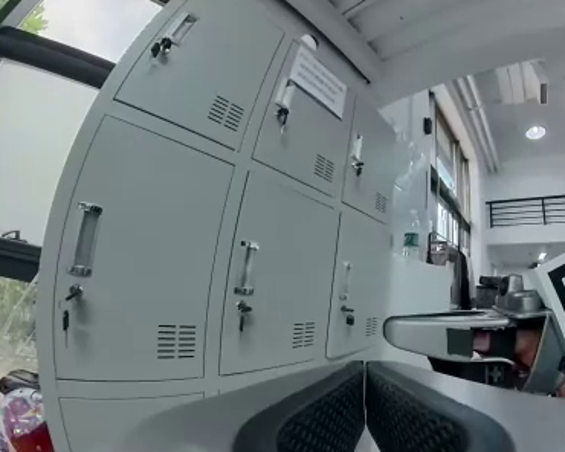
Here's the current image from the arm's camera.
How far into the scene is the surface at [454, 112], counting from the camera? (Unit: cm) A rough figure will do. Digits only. 385
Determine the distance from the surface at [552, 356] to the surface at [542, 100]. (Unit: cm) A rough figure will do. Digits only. 631
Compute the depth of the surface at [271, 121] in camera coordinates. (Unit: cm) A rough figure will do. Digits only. 55
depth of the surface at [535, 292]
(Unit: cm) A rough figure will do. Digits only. 10
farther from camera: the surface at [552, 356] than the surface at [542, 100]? nope
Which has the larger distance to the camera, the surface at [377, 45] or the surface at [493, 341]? surface at [377, 45]
